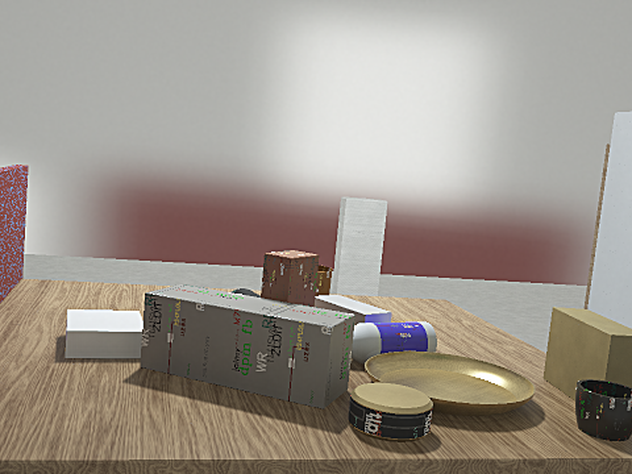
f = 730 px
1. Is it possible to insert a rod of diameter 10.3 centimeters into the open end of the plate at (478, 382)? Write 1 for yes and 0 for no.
1
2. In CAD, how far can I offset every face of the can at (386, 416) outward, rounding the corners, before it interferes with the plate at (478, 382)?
around 1.0 centimeters
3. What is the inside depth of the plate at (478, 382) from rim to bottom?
around 1.8 centimeters
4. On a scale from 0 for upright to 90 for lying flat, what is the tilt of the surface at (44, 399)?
around 90°
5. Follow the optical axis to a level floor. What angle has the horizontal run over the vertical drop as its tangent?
around 84°
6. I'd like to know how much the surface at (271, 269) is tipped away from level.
around 90°
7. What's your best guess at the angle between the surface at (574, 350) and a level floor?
around 90°
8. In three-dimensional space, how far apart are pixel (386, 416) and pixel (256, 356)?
around 17.6 centimeters
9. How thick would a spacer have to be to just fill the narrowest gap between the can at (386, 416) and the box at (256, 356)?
around 3.3 centimeters
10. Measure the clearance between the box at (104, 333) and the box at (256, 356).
around 1.6 centimeters
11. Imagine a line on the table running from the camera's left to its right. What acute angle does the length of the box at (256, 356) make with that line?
around 21°
